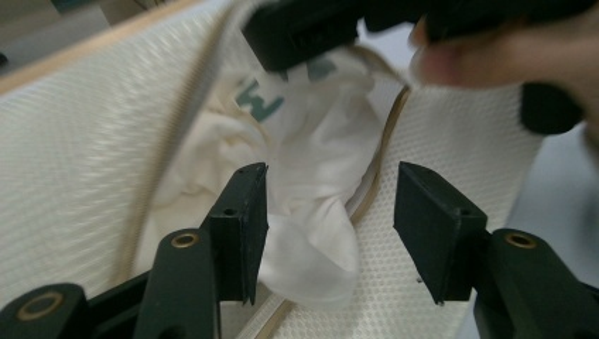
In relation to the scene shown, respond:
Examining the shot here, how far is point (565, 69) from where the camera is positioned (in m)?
0.10

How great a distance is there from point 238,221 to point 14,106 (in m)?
0.35

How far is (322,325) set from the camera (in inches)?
6.05

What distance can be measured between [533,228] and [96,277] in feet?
0.83

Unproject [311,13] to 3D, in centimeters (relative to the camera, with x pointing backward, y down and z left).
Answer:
(-10.2, -5.2, -0.4)

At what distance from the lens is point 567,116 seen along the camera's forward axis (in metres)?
0.13

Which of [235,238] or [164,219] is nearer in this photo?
[235,238]

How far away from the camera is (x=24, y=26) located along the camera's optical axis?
104.5 centimetres

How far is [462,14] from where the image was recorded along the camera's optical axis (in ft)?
0.32

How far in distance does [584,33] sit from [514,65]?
20mm

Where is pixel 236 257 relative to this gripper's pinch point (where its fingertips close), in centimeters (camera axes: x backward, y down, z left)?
(4.4, 1.3, 2.5)

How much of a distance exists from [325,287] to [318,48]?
0.374 ft

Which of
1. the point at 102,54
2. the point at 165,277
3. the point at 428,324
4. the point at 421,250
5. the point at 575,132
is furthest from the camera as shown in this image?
the point at 102,54

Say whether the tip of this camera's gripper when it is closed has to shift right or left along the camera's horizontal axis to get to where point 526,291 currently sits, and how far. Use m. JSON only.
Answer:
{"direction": "right", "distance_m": 0.027}

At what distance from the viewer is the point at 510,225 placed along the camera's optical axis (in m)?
0.18

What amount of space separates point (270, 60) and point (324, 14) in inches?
0.94

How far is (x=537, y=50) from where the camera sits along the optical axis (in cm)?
10.0

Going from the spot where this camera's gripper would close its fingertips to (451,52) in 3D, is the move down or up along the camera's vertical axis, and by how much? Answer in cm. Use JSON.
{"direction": "up", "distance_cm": 4.9}

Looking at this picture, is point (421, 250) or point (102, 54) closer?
point (421, 250)

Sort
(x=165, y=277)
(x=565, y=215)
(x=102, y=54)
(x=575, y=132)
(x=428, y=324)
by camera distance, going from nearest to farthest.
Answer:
(x=165, y=277) → (x=428, y=324) → (x=565, y=215) → (x=575, y=132) → (x=102, y=54)

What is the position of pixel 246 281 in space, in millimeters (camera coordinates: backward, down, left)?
(-70, 26, 12)

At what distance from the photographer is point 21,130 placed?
0.856 feet

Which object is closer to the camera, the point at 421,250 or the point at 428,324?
the point at 421,250

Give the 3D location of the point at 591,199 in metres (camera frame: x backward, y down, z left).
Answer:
(-0.187, 0.019, -0.180)

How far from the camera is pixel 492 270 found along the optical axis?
0.06 meters

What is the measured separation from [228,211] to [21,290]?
17.9 centimetres

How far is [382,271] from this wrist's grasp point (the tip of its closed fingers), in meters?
0.08
